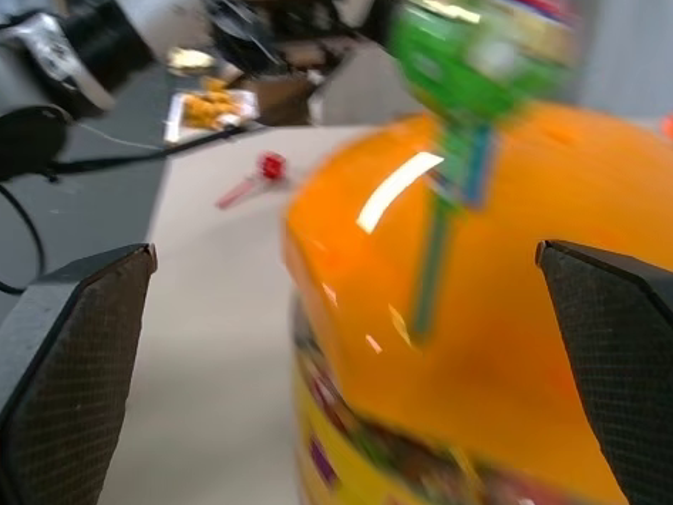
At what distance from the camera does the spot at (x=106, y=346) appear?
around 3.1 in
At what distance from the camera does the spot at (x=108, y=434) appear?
around 3.1 in
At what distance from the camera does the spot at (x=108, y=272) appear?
around 3.3 in
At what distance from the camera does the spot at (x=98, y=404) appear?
around 3.0 in
